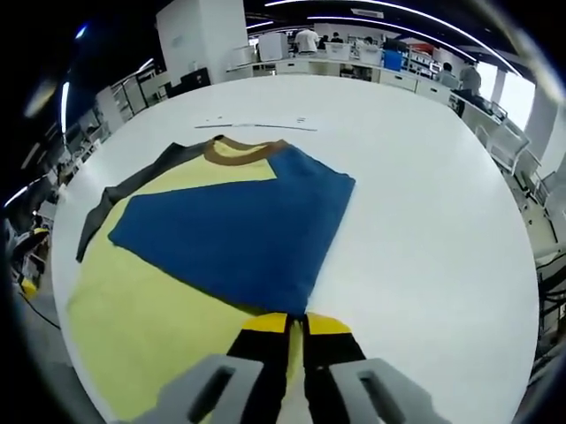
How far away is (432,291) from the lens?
0.391 feet

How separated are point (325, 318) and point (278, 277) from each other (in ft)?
0.15

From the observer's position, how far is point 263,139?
0.27 m

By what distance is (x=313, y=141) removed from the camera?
0.25m

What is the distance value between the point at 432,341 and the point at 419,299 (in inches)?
1.58

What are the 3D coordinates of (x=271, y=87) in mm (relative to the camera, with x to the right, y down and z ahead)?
(-74, -479, 509)

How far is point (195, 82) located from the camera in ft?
5.45

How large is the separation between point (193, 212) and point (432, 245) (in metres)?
0.25

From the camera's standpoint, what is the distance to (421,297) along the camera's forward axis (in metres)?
0.12

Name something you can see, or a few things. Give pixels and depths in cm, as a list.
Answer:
- brown collar (233, 149): 24.8 cm
- blue sleeve (239, 231): 16.1 cm
- table (424, 221): 16.0 cm

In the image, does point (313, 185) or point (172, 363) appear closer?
point (172, 363)

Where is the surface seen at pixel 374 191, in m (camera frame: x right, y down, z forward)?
(0.089, -0.039, 0.188)

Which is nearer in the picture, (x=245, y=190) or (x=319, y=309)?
(x=319, y=309)

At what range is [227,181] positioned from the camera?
8.16 inches

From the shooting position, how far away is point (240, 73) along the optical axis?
1946mm

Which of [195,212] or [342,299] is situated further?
[195,212]

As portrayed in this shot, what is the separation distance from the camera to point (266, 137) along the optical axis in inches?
10.73

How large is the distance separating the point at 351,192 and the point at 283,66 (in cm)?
224.9
